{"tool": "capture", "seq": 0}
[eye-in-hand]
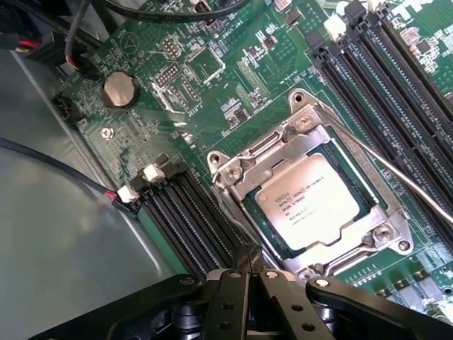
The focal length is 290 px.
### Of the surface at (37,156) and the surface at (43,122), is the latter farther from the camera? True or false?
True.

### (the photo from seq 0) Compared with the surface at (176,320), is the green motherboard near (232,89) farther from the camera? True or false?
True.

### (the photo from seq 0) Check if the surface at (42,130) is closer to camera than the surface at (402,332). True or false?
False.

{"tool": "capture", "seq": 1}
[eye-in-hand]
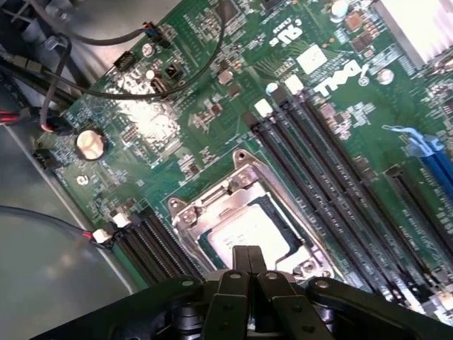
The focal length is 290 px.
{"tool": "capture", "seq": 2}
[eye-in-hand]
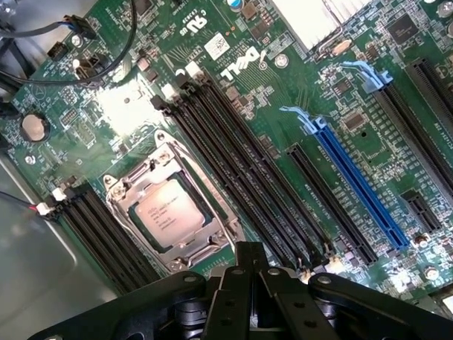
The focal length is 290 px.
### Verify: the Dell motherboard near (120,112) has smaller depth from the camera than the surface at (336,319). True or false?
False.

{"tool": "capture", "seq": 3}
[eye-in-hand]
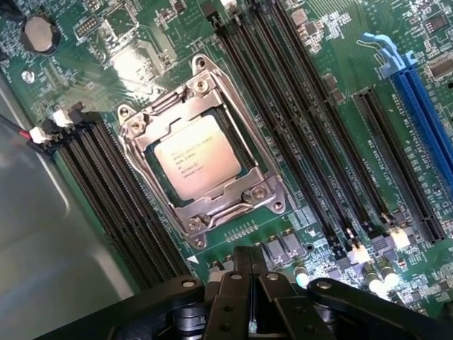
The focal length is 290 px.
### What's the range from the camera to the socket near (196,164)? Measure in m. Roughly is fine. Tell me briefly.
The depth at the socket near (196,164) is 0.17 m.

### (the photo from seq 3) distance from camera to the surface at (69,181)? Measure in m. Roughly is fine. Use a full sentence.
The camera is separated from the surface at (69,181) by 0.19 m.

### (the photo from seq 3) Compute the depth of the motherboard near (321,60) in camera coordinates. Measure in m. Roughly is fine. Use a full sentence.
The motherboard near (321,60) appears at a camera distance of 0.16 m.

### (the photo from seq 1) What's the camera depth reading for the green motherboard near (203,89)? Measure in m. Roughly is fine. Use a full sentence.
The camera is separated from the green motherboard near (203,89) by 0.18 m.

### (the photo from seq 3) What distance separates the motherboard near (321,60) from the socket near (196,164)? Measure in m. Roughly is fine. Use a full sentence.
The socket near (196,164) lies at a distance from the motherboard near (321,60) of about 0.09 m.

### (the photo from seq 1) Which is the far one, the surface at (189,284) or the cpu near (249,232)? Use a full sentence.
Of the surface at (189,284) and the cpu near (249,232), the camera is farther from the cpu near (249,232).

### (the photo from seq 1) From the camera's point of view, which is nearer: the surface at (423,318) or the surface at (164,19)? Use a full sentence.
Comparing the surface at (423,318) and the surface at (164,19), the smaller distance from the camera belongs to the surface at (423,318).

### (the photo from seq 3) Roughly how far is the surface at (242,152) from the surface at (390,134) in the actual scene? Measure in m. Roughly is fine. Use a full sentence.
Between the surface at (242,152) and the surface at (390,134), the distance is 0.08 m.

